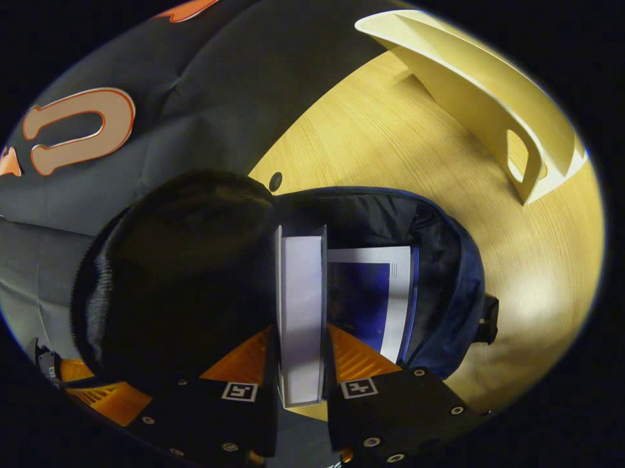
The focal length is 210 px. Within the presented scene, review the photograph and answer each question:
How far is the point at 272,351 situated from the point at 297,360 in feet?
0.072

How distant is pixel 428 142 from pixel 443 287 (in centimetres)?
21.6

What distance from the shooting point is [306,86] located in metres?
0.352

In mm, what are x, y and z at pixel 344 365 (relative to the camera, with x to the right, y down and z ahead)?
(18, 74, 85)

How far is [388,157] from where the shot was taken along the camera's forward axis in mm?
286

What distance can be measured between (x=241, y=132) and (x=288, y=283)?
1.507 feet

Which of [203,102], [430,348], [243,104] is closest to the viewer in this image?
[430,348]

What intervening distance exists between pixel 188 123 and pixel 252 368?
1.596 ft

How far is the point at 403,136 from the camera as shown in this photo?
265 mm

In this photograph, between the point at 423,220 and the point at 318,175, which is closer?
the point at 423,220

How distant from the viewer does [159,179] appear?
399mm

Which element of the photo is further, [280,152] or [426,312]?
[280,152]

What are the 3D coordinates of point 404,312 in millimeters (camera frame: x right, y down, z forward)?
(107, 99, 205)

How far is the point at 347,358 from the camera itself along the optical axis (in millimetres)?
92

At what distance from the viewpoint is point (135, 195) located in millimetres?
385

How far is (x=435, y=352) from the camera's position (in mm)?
173

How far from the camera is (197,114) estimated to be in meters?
0.319

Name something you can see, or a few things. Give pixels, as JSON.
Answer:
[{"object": "blue-covered book", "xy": [371, 292]}]
